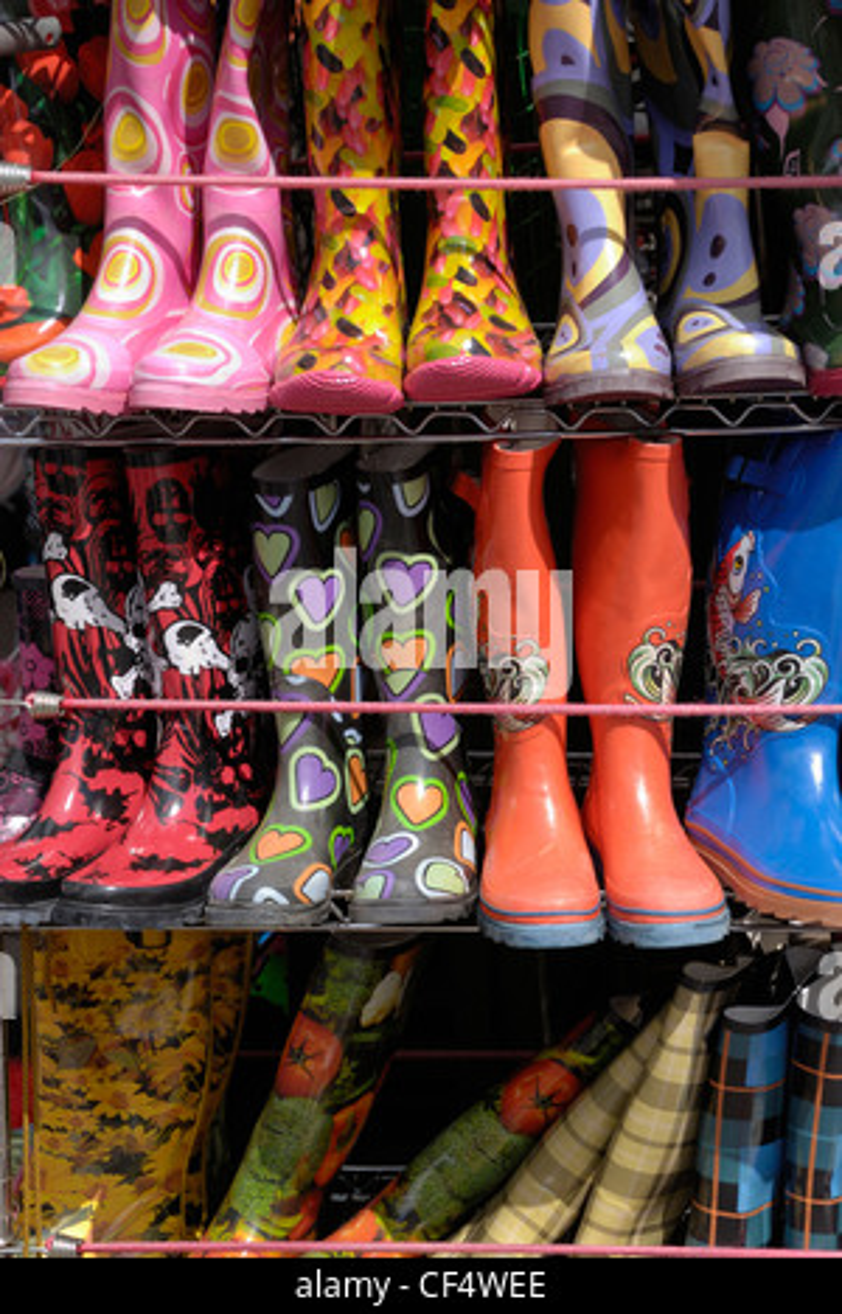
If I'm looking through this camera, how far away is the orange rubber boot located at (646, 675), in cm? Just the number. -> 142
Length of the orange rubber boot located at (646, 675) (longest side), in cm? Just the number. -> 37
